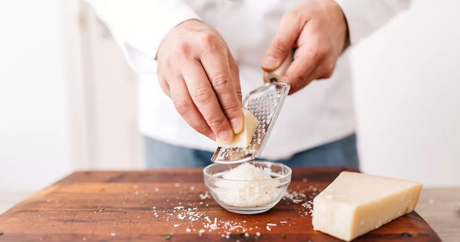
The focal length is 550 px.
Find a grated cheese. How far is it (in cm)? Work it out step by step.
Pixel: (247, 188)
Edge pixels: (216, 185), (280, 190)
Span in pixels = √((280 - 216)² + (190 - 185)²) = 64 px
Physical span ≈ 7.4 cm
Distance = focal length × physical span / span in pixels = 550 × 7.4 / 64 = 63.6 cm
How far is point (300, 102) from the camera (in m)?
0.85
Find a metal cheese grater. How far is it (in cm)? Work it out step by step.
Pixel: (263, 112)
Edge pixels: (233, 163), (292, 52)
Span in pixels = √((292 - 233)² + (163 - 52)²) = 126 px
Physical span ≈ 14.9 cm
Distance = focal length × physical span / span in pixels = 550 × 14.9 / 126 = 65.0 cm
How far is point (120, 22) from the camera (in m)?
0.76
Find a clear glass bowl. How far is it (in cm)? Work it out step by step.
Pixel: (248, 189)
Edge pixels: (208, 188), (288, 184)
Span in pixels = √((288 - 208)² + (188 - 184)²) = 80 px
Physical span ≈ 9.2 cm
Distance = focal length × physical span / span in pixels = 550 × 9.2 / 80 = 63.2 cm
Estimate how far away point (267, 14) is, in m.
0.81
